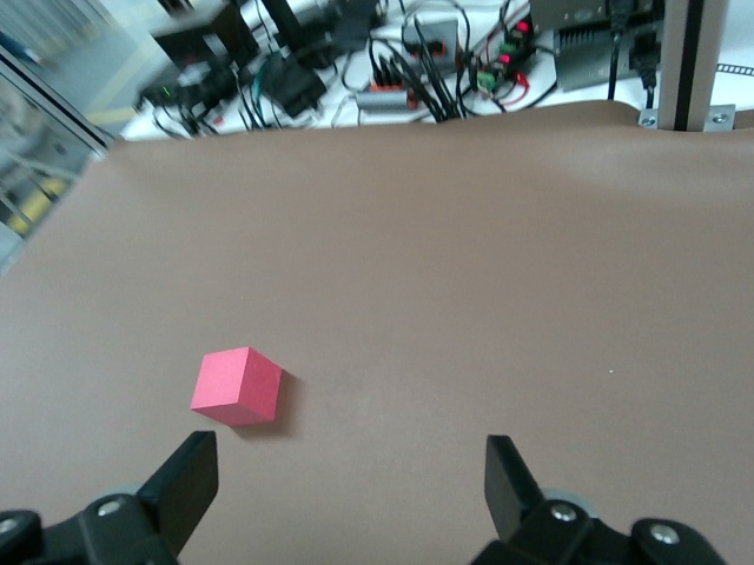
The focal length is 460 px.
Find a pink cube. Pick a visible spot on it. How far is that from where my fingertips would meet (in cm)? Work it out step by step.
Where the fingertips would meet: at (352, 460), depth ≈ 16.4 cm
Pink cube: at (239, 381), depth ≈ 43.3 cm
Forward = object depth - fingertip depth = 43.3 - 16.4 = 26.9 cm
Right of the fingertips ≈ -12.3 cm
Down from the fingertips ≈ 2.7 cm
Distance = √(forward² + right² + down²) = √(26.9² + (-12.3)² + 2.7²) = 29.7 cm
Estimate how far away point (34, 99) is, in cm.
93.1
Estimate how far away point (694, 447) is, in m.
0.310
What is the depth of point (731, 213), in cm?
38.2
